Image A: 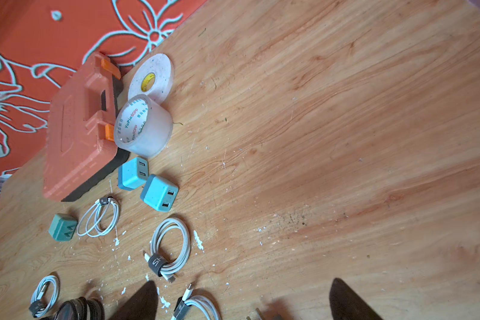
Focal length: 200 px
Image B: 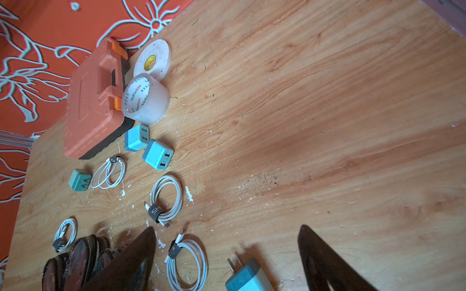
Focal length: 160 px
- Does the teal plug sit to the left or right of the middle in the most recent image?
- Left
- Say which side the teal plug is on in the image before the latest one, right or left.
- Left
